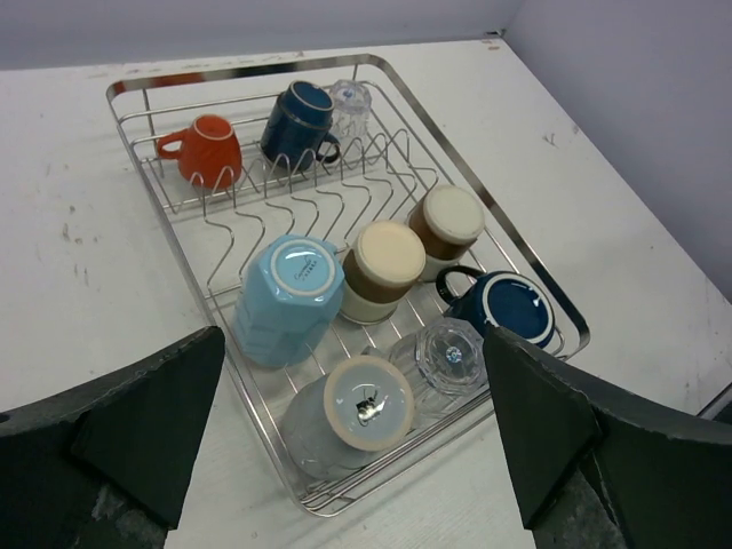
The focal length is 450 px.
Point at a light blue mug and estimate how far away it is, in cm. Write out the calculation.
Pixel: (291, 296)
Opposite edges: (242, 288), (335, 316)
Apparent size = √((335 − 242)² + (316 − 288)²) = 97 px
True size ≈ 7.2 cm
Distance from the camera = focal length × true size / apparent size = 450 × 7.2 / 97 = 33.4 cm
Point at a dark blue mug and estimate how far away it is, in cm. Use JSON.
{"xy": [501, 297], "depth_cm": 40.2}
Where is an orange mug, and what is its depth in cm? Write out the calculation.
Pixel: (209, 149)
Opposite edges: (188, 128), (222, 189)
Apparent size = √((222 − 188)² + (189 − 128)²) = 70 px
True size ≈ 6.6 cm
Distance from the camera = focal length × true size / apparent size = 450 × 6.6 / 70 = 42.4 cm
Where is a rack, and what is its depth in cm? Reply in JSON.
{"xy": [217, 229], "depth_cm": 46.9}
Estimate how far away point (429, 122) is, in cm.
50.4
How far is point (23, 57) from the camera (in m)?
0.521
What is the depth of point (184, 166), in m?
0.447
